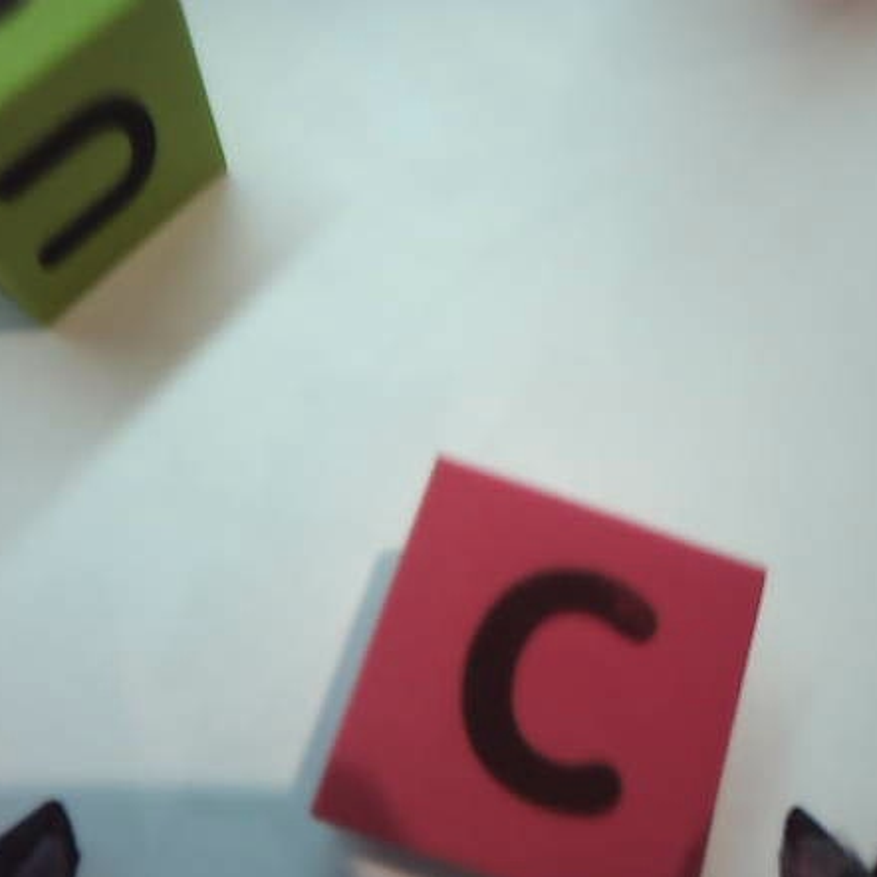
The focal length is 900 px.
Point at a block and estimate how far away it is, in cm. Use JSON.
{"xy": [536, 729], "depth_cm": 11.9}
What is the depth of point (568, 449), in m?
0.19
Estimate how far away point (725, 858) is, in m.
0.16
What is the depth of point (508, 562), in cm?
12.5
